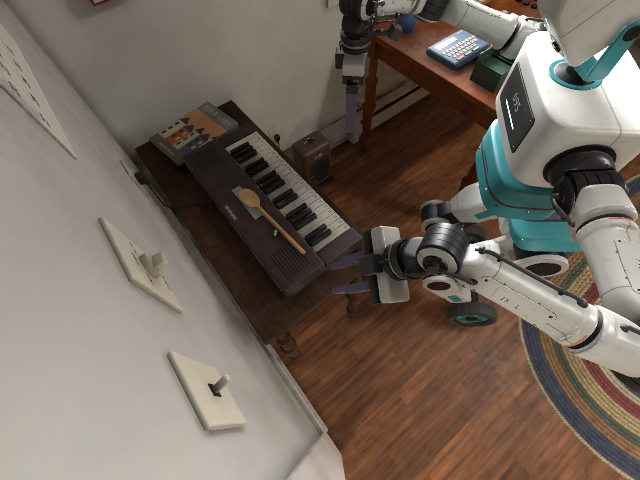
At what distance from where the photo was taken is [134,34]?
1.02 m

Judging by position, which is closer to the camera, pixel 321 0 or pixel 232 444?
pixel 232 444

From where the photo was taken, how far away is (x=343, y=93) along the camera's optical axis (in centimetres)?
182.6

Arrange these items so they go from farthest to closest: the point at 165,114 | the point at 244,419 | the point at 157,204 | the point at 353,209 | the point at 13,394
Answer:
1. the point at 353,209
2. the point at 165,114
3. the point at 157,204
4. the point at 244,419
5. the point at 13,394

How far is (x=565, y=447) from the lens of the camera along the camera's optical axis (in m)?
1.27

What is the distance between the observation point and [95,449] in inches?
4.99

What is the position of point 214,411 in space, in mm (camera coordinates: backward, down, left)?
(-263, 141, 87)

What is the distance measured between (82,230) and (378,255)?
0.40 meters

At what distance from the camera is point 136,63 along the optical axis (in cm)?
108.2

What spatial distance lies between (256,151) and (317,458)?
876mm

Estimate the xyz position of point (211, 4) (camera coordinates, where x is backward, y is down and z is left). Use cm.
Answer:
(-110.0, -81.2, 37.4)

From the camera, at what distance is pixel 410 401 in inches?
53.79

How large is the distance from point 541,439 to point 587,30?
4.736 ft

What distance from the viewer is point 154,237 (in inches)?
23.36

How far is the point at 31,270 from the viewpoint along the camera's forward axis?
0.17 metres

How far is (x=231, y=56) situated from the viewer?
4.166 ft

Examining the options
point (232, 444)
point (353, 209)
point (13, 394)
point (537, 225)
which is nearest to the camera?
point (13, 394)

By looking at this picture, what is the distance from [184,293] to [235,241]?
18.64 inches

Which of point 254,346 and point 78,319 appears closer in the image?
point 78,319

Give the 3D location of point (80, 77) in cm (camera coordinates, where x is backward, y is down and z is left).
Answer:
(-101.3, -51.6, 76.1)

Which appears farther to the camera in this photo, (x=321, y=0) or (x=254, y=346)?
(x=321, y=0)

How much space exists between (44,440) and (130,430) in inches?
2.08

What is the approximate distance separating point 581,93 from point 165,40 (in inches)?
47.39
